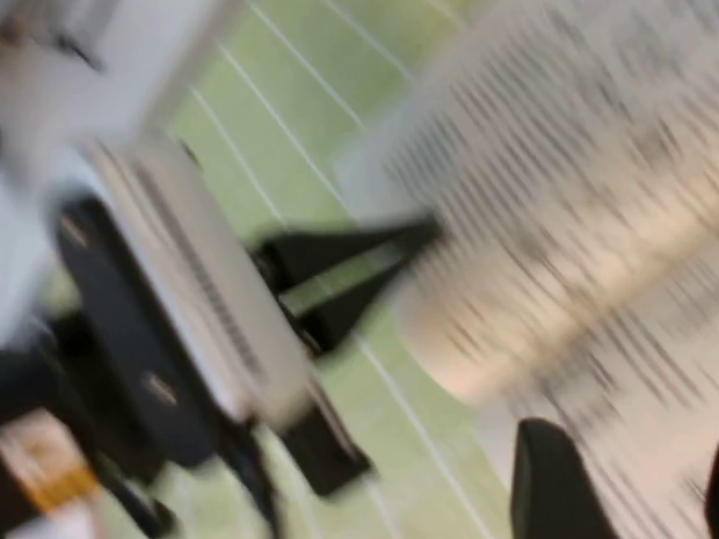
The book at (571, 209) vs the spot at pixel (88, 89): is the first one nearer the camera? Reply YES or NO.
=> YES.
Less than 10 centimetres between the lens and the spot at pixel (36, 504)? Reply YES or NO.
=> NO.
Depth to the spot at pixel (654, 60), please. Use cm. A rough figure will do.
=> 29
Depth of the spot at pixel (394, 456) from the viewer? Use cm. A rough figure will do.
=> 35
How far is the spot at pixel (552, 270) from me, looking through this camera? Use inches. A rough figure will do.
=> 11
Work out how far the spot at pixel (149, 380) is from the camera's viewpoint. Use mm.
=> 196
